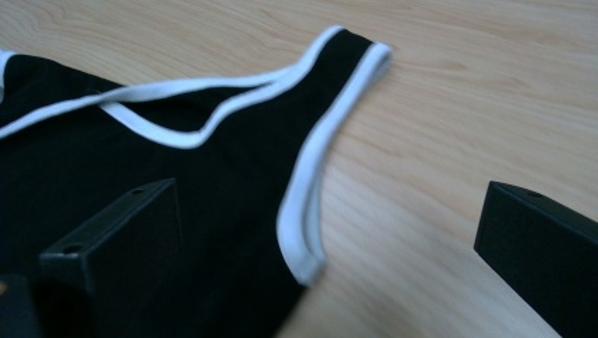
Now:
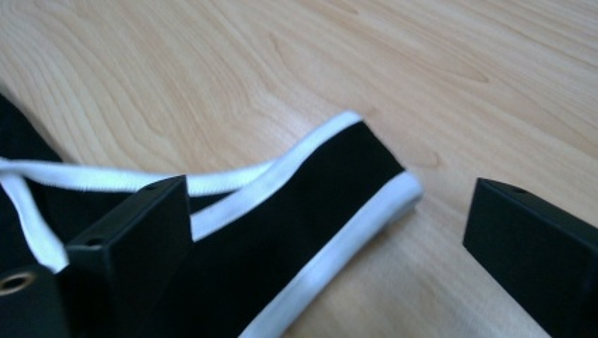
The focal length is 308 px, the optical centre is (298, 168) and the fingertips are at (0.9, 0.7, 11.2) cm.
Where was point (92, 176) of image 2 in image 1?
[184, 84]
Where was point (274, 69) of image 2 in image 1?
[272, 26]
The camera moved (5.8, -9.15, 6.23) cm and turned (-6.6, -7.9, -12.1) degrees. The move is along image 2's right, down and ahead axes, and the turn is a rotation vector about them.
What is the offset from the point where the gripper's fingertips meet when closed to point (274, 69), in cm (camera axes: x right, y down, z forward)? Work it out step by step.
In image 1: (272, 26)
Lens distortion: small
Corrected for the turn = (272, 26) rotated by (6.6, 7.9, 12.1) degrees = (350, -18)
Disparity in y = -18 - 69 = -87 px
Pixels from centre = -18 - 168 = -186 px
Depth = (focal length * move down - pixels from centre * move ahead) / disparity = (308 * (-9.15) - (-186) * 6.23) / (-87) = (-2818.2 - (-1158.78)) / (-87) = -1659.42 / (-87) = 19.1 cm
Right of the camera = (x - centre x) * depth / focal length = (274 - 298) * 19.1 / 308 = -1.5 cm
Down from the camera = (y - centre y) * depth / focal length = (69 - 168) * 19.1 / 308 = -6.1 cm
From the fingertips = (right, down, depth) - fingertips = (-1.5, -6.1, 19.1) - (0.9, 0.7, 11.2) = (-2.4, -6.8, 7.9) cm
Between the fingers? no
